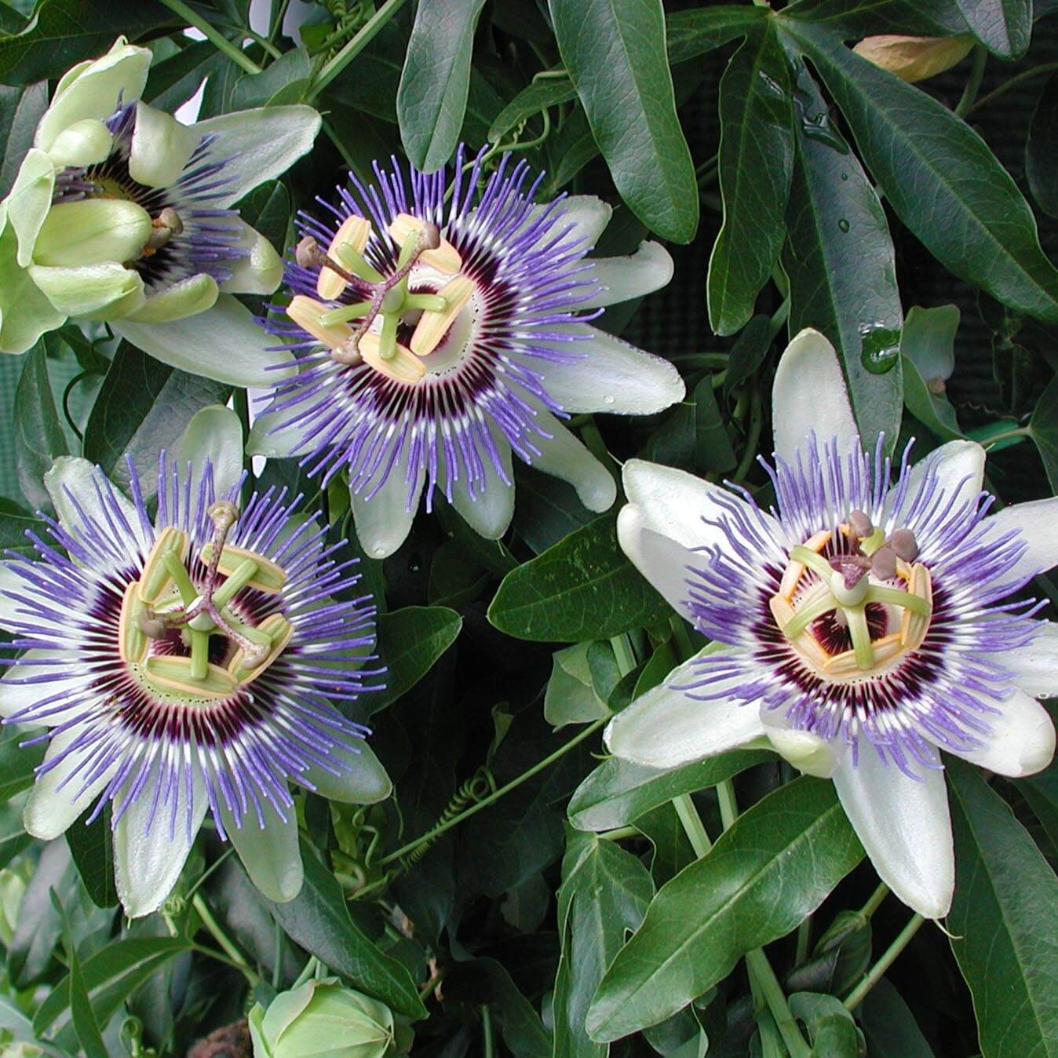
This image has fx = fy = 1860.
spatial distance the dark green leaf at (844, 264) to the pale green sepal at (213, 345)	11 cm
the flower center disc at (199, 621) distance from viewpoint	33 cm
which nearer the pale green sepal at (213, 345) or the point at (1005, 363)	the pale green sepal at (213, 345)
